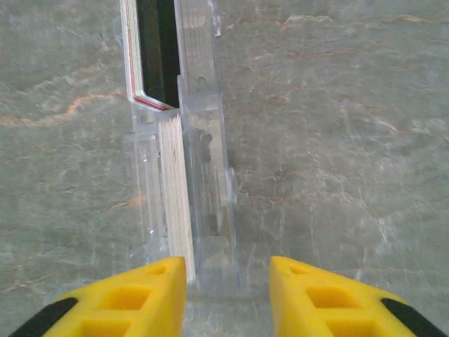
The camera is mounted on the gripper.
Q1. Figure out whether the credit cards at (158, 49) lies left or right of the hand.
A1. Left

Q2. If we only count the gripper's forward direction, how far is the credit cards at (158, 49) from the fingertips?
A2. 10.7 centimeters

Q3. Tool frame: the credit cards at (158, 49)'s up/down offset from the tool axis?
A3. 6.4 centimeters up

